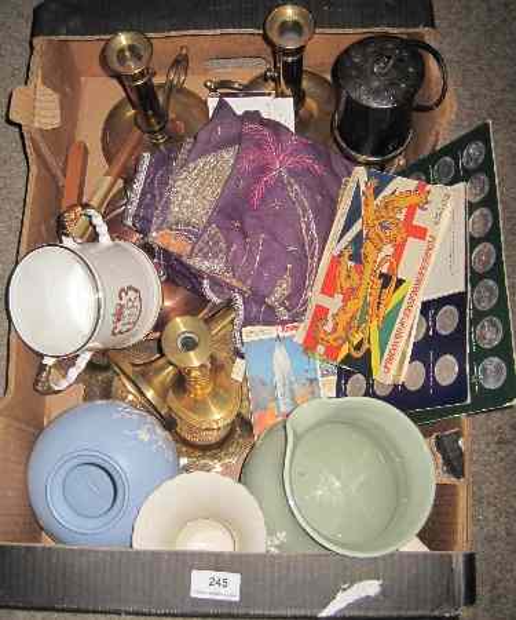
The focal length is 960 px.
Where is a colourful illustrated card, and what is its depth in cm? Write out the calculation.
Position in the image: (376, 273)
Endpoints: (346, 364), (403, 179)
Apparent span = sqrt((403 - 346)^2 + (364 - 179)^2) = 194 px
True span ≈ 16.5 cm
Distance from the camera = focal length * true span / apparent span = 960 * 16.5 / 194 = 81.6 cm
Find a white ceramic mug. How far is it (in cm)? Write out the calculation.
Position in the image: (84, 296)
Endpoints: (10, 314), (158, 279)
Apparent span = sqrt((158 - 10)^2 + (314 - 279)^2) = 152 px
True span ≈ 11.6 cm
Distance from the camera = focal length * true span / apparent span = 960 * 11.6 / 152 = 73.3 cm
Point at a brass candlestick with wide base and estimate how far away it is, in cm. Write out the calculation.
Position in the image: (147, 98)
Endpoints: (128, 32), (161, 143)
Apparent span = sqrt((161 - 128)^2 + (143 - 32)^2) = 116 px
True span ≈ 10.3 cm
Distance from the camera = focal length * true span / apparent span = 960 * 10.3 / 116 = 85.2 cm
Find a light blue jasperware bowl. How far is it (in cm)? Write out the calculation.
Position in the image: (98, 471)
Endpoints: (46, 531), (149, 414)
Apparent span = sqrt((149 - 46)^2 + (531 - 414)^2) = 156 px
True span ≈ 11.8 cm
Distance from the camera = focal length * true span / apparent span = 960 * 11.8 / 156 = 72.6 cm
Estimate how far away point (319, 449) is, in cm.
72.0
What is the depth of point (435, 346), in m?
0.779
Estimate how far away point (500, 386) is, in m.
0.722
